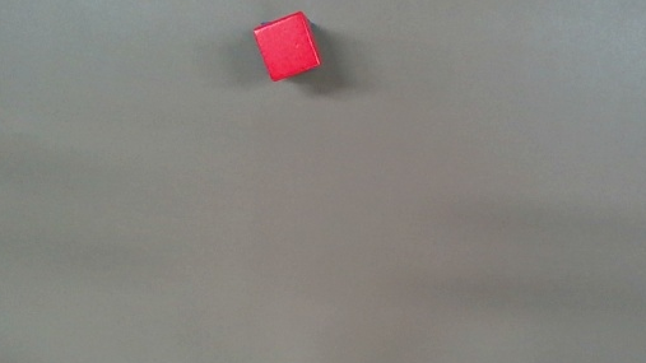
the red block at (286, 41) width (real): 50mm
